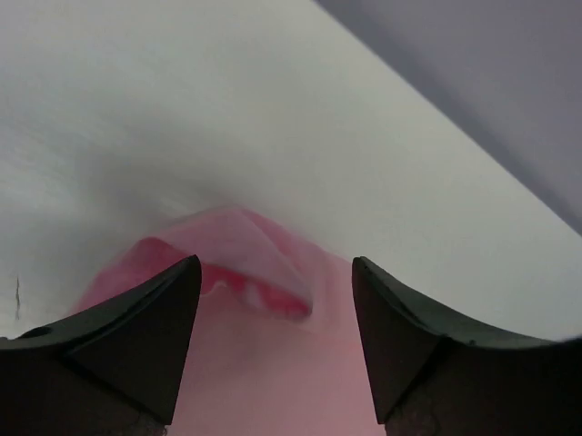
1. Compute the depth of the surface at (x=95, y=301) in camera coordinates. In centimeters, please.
Around 15.4 centimetres.
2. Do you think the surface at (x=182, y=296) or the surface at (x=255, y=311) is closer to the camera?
The nearer one is the surface at (x=182, y=296).
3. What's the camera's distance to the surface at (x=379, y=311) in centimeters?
Looks like 10.5 centimetres.
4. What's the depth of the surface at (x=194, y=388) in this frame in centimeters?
I'd estimate 16.9 centimetres.
